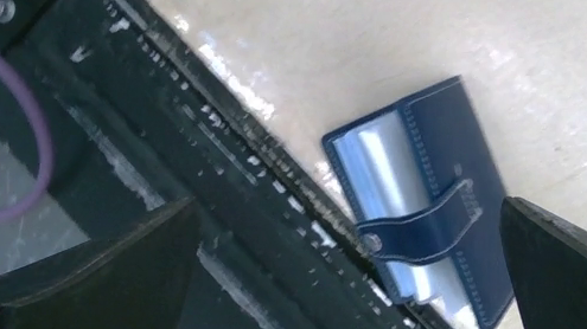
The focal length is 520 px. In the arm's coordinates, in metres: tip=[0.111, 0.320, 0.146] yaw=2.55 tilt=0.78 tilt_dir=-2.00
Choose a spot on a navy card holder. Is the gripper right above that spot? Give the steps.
Navy card holder: at (409, 157)
Going straight down, the gripper lands at: (376, 177)
Offset right in the image ≈ 0.013 m
Offset up in the image ≈ 0.009 m
Image right, in the arm's axes = (cos(yaw), sin(yaw)) = (cos(2.55), sin(2.55)) = (-0.830, 0.558)
Image up, in the arm's axes = (-sin(yaw), cos(yaw)) = (-0.558, -0.830)
Move = offset right × image right + offset up × image up = 0.013 × (-0.830, 0.558) + 0.009 × (-0.558, -0.830) = (-0.016, 0.000) m
Target = tip + move = (0.111, 0.320) + (-0.016, 0.000) = (0.095, 0.320) m
Length of the move = √((-0.016)² + 0.000²) = 0.016 m
Lined up (within 0.02 m)? 0.016 < 0.02, so yes
